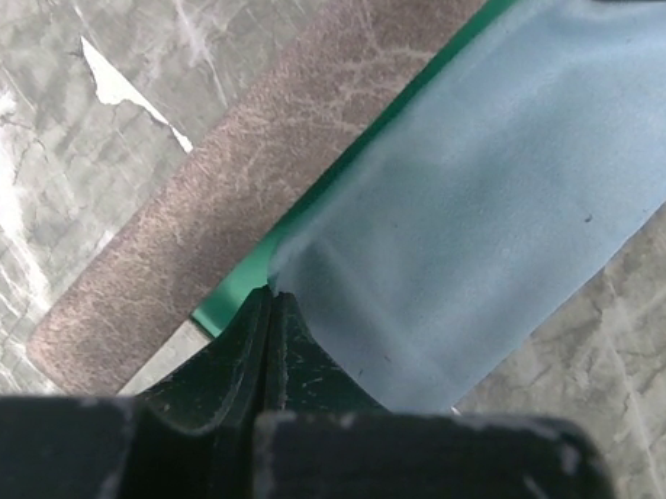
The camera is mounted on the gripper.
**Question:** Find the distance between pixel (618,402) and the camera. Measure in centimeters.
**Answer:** 17.8

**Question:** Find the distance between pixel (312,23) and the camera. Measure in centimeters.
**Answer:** 8.0

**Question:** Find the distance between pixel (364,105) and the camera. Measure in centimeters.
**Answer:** 8.2

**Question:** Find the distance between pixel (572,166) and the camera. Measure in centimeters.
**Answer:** 15.1

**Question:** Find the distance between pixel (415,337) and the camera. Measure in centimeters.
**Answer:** 15.7

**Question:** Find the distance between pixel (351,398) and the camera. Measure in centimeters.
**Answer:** 8.2

